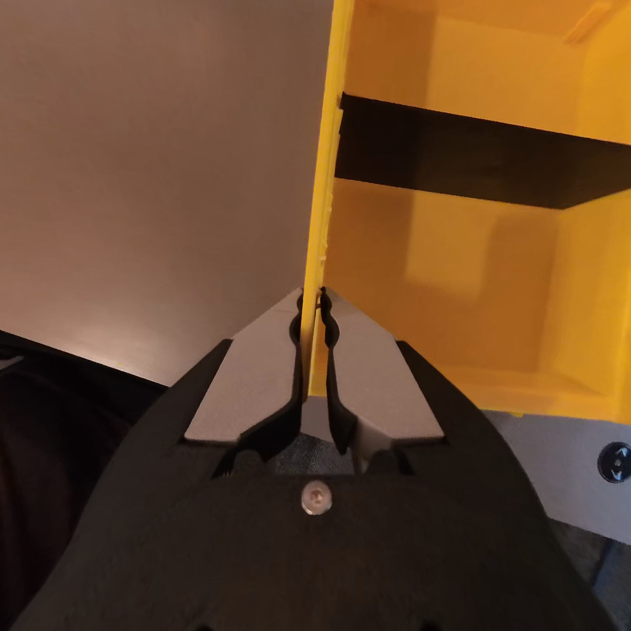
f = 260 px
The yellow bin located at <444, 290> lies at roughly 203 mm from the camera.
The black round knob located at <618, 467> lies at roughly 225 mm from the camera.
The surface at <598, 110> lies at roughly 187 mm from the camera.
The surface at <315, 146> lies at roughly 201 mm from the camera.
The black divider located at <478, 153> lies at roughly 149 mm from the camera.
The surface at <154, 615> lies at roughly 37 mm from the camera.
